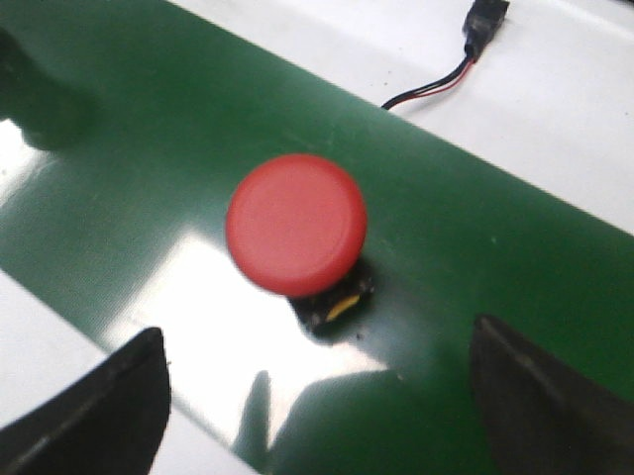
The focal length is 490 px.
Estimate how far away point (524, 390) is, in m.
0.09
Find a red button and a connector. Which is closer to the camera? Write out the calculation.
Red button: at (295, 217), depth ≈ 12.8 cm
Connector: at (485, 17), depth ≈ 29.3 cm
Depths: 12.8 < 29.3
Answer: red button
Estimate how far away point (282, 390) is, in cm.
18.5
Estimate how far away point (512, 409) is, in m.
0.09
